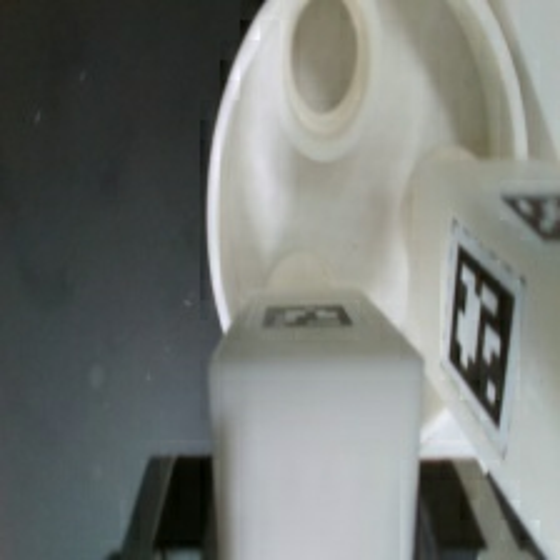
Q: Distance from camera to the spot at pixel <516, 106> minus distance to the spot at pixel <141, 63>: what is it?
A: approximately -2.7 cm
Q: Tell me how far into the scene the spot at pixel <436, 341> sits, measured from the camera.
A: approximately 11.8 cm
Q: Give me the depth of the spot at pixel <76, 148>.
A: approximately 15.3 cm
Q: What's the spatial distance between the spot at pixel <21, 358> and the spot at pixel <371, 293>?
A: approximately 15.0 cm
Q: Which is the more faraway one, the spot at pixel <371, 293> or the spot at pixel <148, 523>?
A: the spot at pixel <371, 293>
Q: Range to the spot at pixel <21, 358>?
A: approximately 17.2 cm
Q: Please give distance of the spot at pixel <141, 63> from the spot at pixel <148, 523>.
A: approximately 10.5 cm
